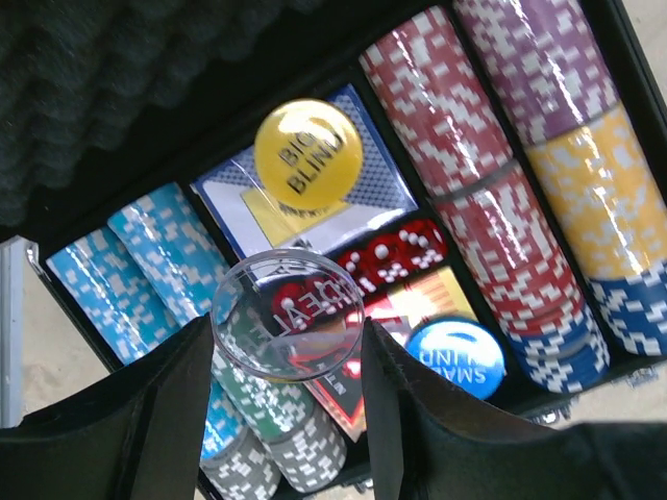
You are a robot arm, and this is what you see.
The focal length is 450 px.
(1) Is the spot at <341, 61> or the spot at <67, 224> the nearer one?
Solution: the spot at <341, 61>
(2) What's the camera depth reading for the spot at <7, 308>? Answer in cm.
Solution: 30.2 centimetres
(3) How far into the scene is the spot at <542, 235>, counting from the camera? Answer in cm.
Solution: 19.5 centimetres
